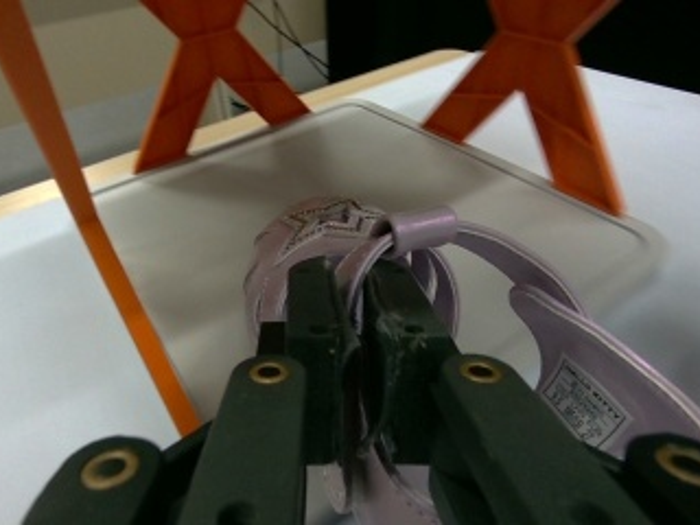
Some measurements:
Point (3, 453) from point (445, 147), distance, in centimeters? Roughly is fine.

About 30 cm, straight-line.

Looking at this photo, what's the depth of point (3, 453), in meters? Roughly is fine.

Roughly 0.17 m.

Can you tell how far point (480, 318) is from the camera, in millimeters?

212 mm or so.

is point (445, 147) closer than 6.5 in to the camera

no

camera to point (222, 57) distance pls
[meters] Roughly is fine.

Close to 0.31 m.

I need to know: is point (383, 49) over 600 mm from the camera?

yes

